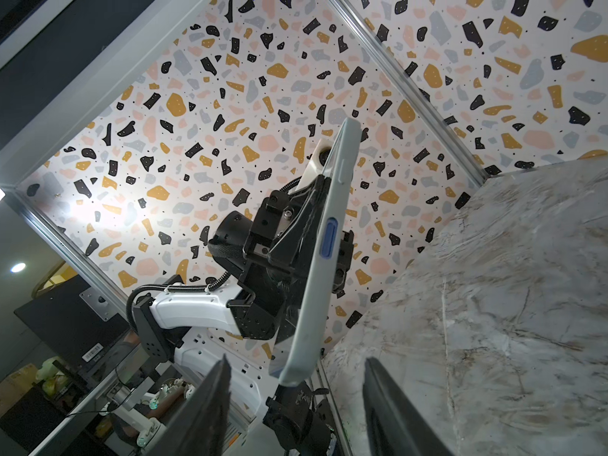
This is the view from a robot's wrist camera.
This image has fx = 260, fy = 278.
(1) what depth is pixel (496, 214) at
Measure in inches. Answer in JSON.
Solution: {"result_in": 24.8}
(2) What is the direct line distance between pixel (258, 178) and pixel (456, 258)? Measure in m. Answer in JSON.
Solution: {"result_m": 0.569}
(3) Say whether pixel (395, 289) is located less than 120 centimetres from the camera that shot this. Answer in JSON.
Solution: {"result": true}
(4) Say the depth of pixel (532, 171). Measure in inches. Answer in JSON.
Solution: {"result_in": 25.4}
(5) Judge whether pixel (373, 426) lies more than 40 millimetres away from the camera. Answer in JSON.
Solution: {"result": true}
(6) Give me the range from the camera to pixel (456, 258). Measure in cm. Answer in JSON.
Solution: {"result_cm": 61.7}
